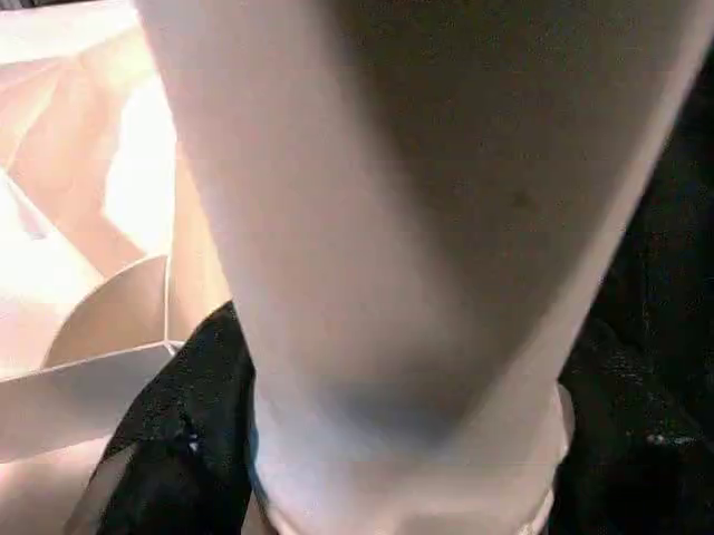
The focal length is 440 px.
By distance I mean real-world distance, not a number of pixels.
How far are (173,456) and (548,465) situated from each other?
0.057 meters

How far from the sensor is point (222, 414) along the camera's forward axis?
6.9cm

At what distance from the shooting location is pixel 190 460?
63 mm

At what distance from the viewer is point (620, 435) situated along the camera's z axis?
6.2cm

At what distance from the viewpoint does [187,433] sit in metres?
0.063

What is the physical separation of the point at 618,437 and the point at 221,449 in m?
0.059

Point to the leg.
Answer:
[391,223]

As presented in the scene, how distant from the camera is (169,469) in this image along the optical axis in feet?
0.198

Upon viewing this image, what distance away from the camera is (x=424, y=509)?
0.072 m

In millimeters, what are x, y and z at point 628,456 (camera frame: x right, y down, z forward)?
(38, 26, 61)

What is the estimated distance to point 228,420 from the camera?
6.9cm

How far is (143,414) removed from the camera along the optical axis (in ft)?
0.214

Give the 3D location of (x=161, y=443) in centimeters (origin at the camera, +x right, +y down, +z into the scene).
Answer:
(-2.8, 2.4, 6.1)

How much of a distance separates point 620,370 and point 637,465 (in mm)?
15
